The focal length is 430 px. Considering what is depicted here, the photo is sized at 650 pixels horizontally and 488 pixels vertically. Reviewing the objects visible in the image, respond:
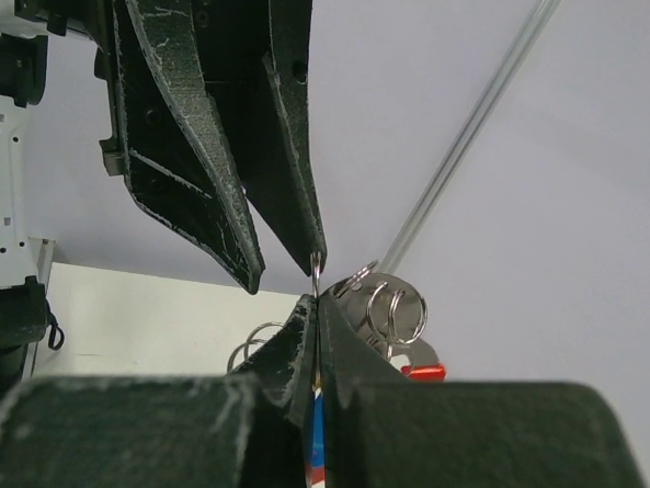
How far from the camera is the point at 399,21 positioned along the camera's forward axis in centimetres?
76.7

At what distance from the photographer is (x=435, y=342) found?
0.93 m

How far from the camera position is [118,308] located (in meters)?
0.68

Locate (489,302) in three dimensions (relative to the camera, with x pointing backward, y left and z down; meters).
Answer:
(-0.842, -0.326, 0.115)

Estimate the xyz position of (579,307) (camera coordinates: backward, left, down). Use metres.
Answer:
(-0.702, -0.422, 0.106)

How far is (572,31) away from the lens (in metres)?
0.80

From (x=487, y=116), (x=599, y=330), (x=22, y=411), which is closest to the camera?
(x=22, y=411)

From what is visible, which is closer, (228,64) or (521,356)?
(228,64)

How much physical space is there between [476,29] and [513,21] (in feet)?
0.28

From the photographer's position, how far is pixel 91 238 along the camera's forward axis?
76.6cm

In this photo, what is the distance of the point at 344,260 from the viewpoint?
1.04 m

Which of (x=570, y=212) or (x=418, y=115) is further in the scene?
(x=418, y=115)

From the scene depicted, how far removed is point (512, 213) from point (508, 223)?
2.1cm

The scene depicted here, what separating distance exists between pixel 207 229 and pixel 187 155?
0.099 feet

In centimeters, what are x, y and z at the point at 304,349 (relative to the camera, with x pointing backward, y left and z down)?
(-9.5, 0.5, 2.4)

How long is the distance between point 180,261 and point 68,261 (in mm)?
198

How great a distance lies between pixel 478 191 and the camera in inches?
36.00

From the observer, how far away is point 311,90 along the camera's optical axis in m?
0.78

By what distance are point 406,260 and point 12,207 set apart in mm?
816

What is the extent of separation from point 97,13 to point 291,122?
8.3 cm

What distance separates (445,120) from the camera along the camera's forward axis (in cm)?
92.7

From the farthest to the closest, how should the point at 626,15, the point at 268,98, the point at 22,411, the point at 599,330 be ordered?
the point at 626,15
the point at 599,330
the point at 268,98
the point at 22,411

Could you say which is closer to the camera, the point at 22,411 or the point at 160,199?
the point at 22,411
